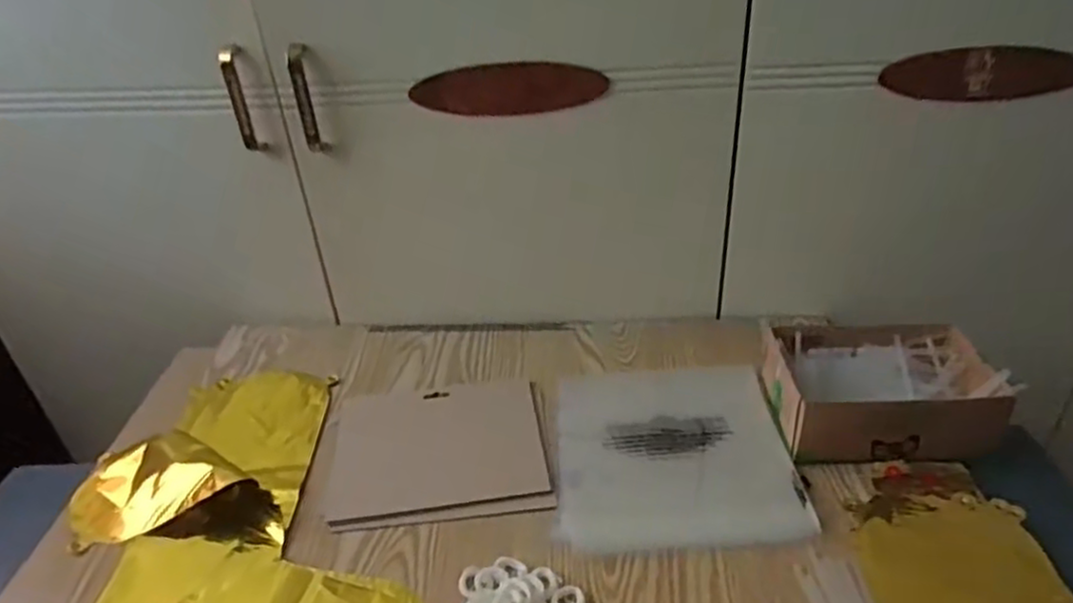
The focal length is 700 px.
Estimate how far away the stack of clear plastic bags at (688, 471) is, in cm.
64.7
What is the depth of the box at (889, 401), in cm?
65.3
